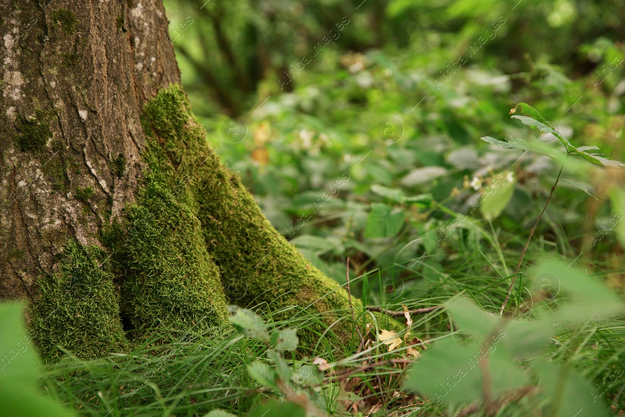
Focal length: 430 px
Between the moss-covered tree root at column 177, row 252 and the green leaf at column 464, row 371, the one closer to the camera is the green leaf.
The range from the camera to the point at column 2, row 71 is 487 millimetres.
Measured from the camera, the point at column 115, row 162 is 542 millimetres away.
The camera sees the point at column 119, row 251 at a depth of 551 millimetres.
Seen from the camera, the point at column 253, row 284 lies at a depth of 640 millimetres.
The 3D distance between the green leaf at column 464, row 371 and the moss-covered tree root at column 177, row 252 comes to 384 millimetres.
